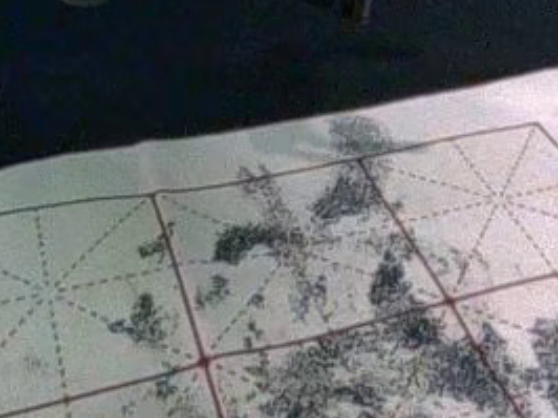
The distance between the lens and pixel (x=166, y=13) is 20.0 inches.
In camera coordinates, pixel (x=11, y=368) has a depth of 11.9 inches.
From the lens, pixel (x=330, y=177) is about 15.1 inches away.
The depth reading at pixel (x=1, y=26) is 19.5 inches.
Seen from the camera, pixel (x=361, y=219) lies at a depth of 14.2 inches.
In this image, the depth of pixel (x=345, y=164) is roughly 15.4 inches.
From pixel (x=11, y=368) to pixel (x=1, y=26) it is 10.2 inches.
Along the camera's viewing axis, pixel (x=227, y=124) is 16.4 inches out.
